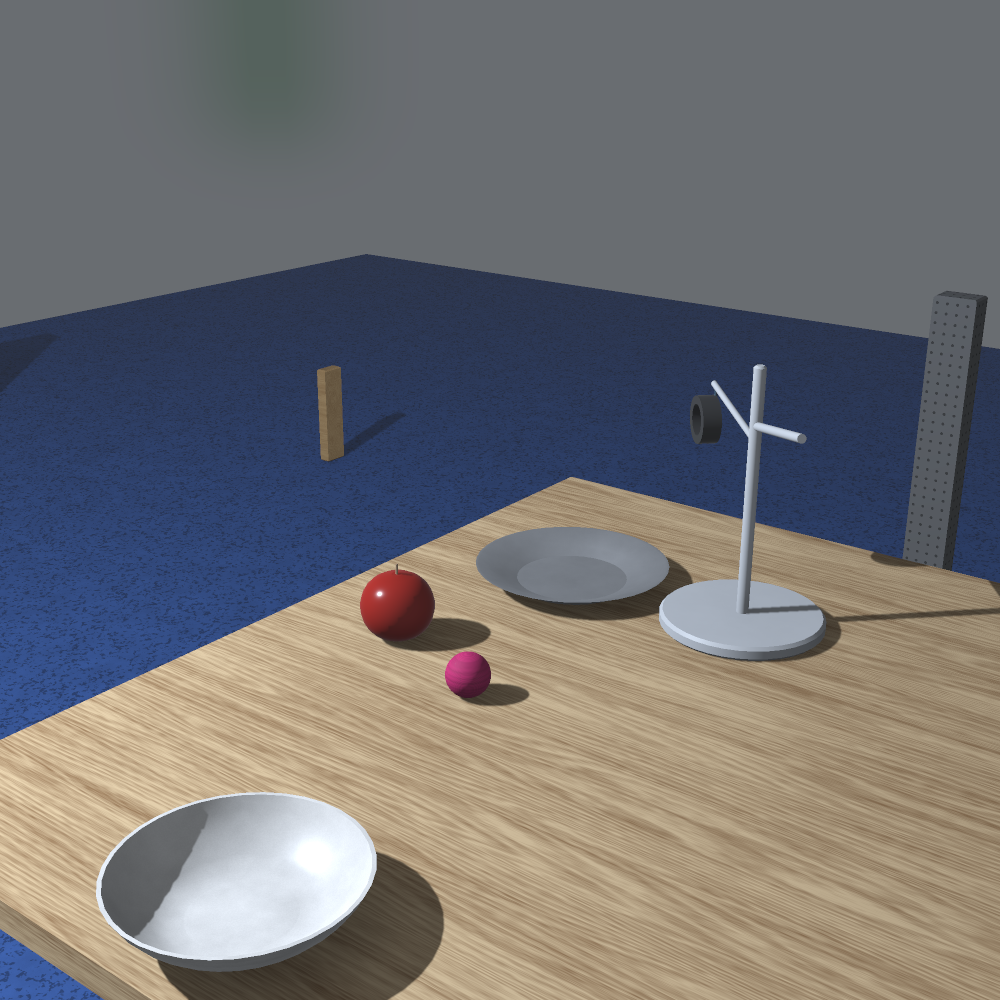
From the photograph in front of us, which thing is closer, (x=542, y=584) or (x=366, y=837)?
(x=366, y=837)

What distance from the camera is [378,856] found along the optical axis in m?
0.942

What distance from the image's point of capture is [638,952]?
0.848 meters

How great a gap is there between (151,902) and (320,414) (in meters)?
3.202

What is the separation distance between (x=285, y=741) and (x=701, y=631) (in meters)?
0.403

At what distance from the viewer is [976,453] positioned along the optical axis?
4166mm

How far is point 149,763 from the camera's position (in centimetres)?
105.5

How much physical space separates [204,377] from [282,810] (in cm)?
418.5

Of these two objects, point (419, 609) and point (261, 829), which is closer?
point (261, 829)

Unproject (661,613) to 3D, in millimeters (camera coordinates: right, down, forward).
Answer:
(155, 109, 1289)

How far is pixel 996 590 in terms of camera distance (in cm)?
137.4

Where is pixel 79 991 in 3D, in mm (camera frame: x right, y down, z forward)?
(-592, 691, 1888)

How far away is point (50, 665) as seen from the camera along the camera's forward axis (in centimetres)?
281.1

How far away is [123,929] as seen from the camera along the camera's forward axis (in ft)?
2.700

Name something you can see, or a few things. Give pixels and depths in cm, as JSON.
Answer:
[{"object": "bowl", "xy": [236, 880], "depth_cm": 90.9}, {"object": "ball", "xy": [468, 674], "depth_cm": 113.4}]

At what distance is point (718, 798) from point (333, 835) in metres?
0.294

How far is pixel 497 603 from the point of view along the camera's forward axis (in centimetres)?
133.8

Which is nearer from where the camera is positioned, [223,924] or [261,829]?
[223,924]
